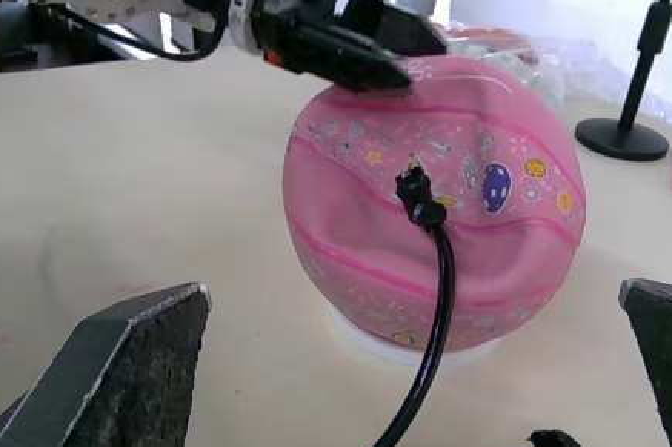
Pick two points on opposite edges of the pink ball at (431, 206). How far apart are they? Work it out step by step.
Real size ≈ 15.5 cm
Endpoints: (297, 254), (574, 156)
Apparent size = sqrt((574 - 297)^2 + (254 - 156)^2) = 294 px
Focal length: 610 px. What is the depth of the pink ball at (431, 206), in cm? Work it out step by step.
Distance from the camera = focal length * real size / apparent size = 610 * 15.5 / 294 = 32.2 cm
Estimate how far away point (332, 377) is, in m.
0.344
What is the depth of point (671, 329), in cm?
8.8
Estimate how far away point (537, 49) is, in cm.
70.2
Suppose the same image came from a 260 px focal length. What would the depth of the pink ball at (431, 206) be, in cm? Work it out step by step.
Distance from the camera = focal length * real size / apparent size = 260 * 15.5 / 294 = 13.7 cm
